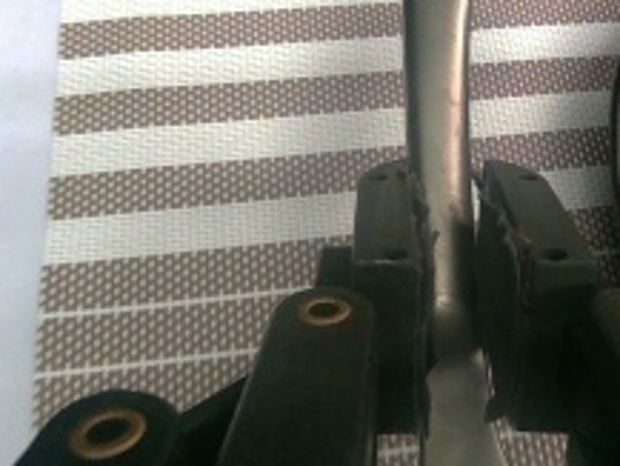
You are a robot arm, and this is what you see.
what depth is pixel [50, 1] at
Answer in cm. 17.8 cm
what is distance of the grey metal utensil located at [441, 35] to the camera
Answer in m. 0.106 m
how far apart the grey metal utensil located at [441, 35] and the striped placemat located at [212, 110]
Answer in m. 0.076 m
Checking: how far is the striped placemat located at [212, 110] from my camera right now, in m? 0.165 m
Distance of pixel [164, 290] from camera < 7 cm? no
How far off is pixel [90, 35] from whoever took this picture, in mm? 173 mm
